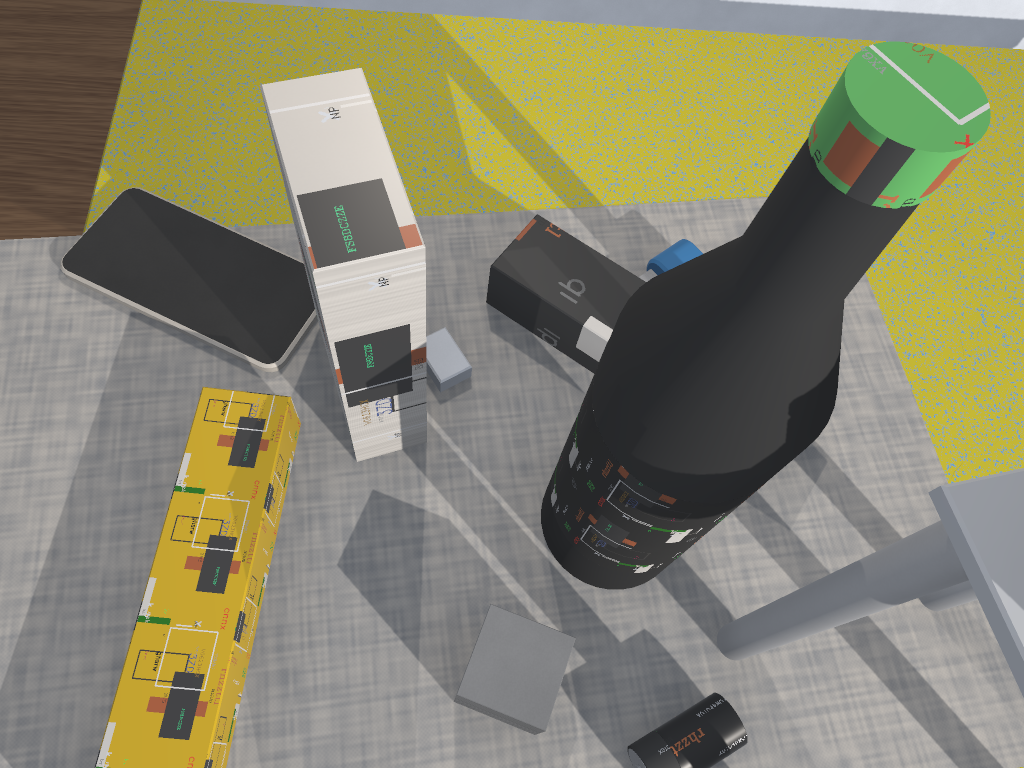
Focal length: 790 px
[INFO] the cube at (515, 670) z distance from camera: 35.0 centimetres
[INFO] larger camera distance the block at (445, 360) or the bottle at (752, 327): The block
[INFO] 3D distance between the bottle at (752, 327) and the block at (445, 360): 25.4 centimetres
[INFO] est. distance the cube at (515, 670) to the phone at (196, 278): 28.6 centimetres
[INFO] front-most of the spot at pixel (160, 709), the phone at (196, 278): The spot at pixel (160, 709)
